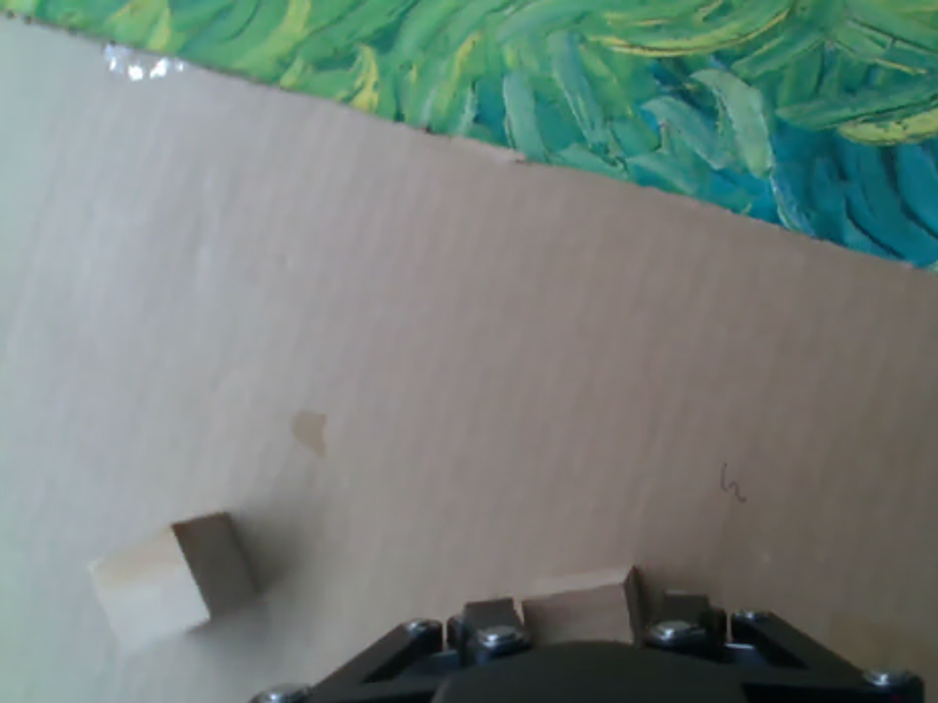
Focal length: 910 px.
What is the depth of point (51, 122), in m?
0.314
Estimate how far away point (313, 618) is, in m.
0.295
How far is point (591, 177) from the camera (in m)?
0.294
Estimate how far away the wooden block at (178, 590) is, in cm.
26.0
